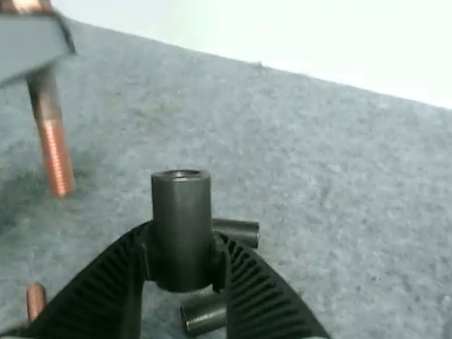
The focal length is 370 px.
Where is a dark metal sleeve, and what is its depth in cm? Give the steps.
Position in the image: (181, 235)
Edge pixels: (151, 233), (212, 229)
Span in pixels = sqrt((212 - 151)**2 + (233 - 229)**2) = 61 px
Physical span ~ 1.9 cm
Depth = focal length * physical span / span in pixels = 370 * 1.9 / 61 = 11.5 cm
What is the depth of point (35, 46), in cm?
10.5
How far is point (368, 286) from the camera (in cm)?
22.0
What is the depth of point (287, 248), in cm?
24.3
